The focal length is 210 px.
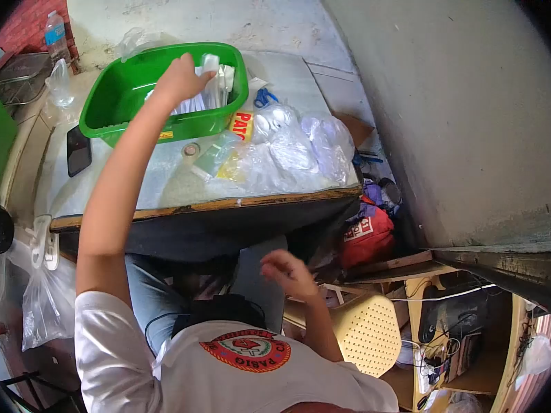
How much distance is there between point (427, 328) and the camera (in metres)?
0.616

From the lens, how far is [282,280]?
14.89 inches

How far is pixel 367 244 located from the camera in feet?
3.538

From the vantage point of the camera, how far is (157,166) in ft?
1.367

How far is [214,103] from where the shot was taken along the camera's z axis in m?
0.410

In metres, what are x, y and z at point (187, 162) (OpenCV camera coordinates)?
(-0.192, -0.099, 0.431)

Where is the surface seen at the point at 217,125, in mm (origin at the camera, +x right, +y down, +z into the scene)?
(-131, -185, 447)

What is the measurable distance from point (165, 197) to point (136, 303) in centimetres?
37.1

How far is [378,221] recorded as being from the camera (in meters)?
1.151

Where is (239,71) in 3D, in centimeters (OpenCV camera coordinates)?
(-8.2, -31.5, 41.3)

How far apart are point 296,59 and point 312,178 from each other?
0.520m

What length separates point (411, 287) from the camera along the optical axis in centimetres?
70.3

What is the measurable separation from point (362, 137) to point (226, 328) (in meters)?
1.242

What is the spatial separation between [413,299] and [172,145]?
101.3cm

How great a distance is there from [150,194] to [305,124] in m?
0.403

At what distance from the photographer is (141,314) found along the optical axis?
18.18 inches

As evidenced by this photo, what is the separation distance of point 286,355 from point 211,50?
691mm

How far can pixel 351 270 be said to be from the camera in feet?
4.052
